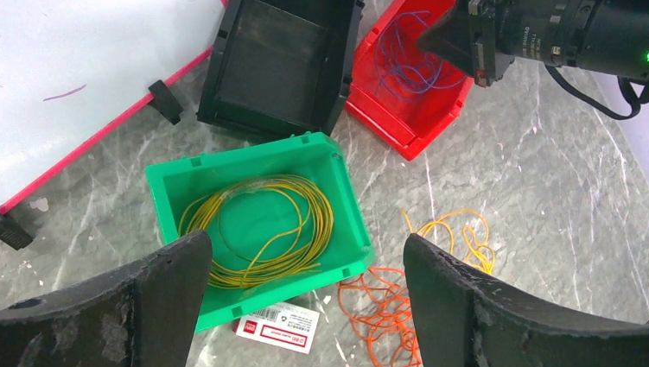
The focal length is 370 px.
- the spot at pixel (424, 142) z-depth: 39.5 centimetres
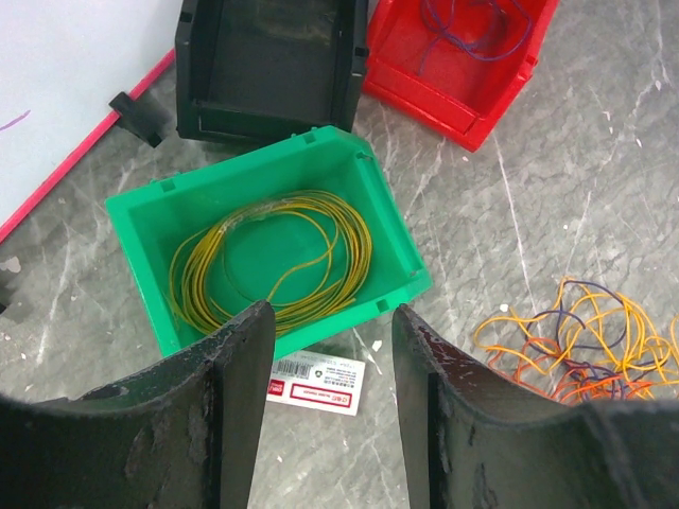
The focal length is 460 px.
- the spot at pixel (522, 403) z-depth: 7.1 centimetres
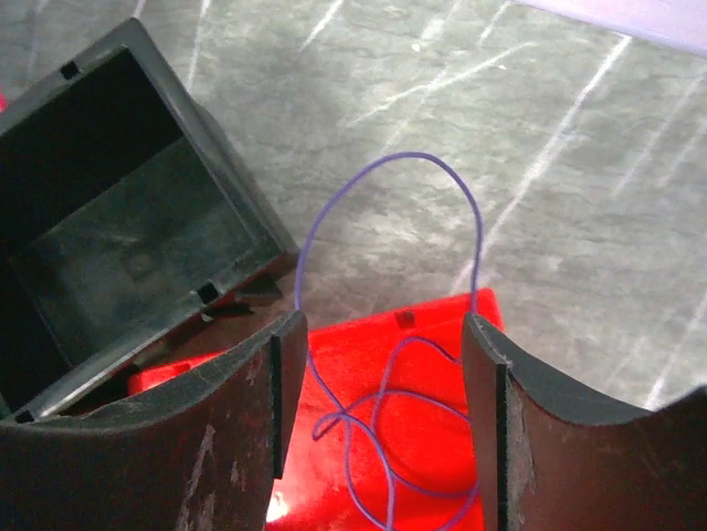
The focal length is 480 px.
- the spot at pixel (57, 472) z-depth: 4.9 centimetres
